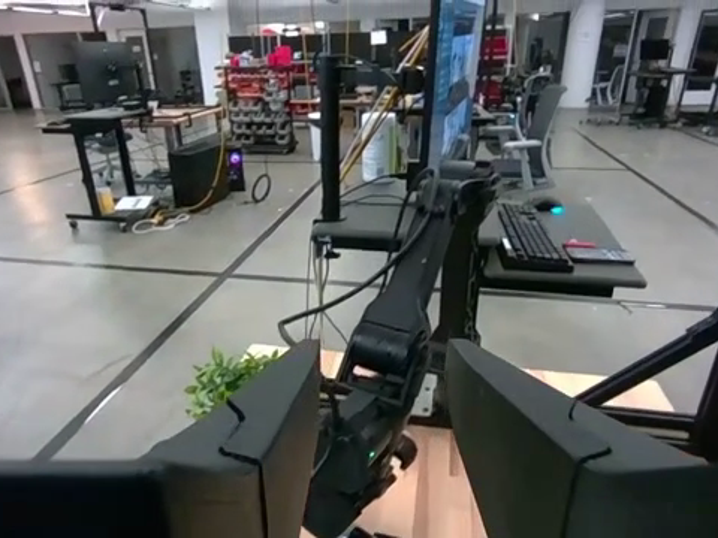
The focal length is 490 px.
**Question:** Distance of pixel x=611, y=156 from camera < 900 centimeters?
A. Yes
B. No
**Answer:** A.

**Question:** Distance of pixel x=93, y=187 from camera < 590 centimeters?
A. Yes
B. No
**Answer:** A.

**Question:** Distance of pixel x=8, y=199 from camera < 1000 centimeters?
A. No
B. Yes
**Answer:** B.

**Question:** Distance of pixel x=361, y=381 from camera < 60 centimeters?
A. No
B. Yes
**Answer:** B.

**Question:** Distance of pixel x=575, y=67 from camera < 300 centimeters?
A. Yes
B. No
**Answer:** B.

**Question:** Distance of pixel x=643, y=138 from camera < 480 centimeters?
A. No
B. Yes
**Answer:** A.

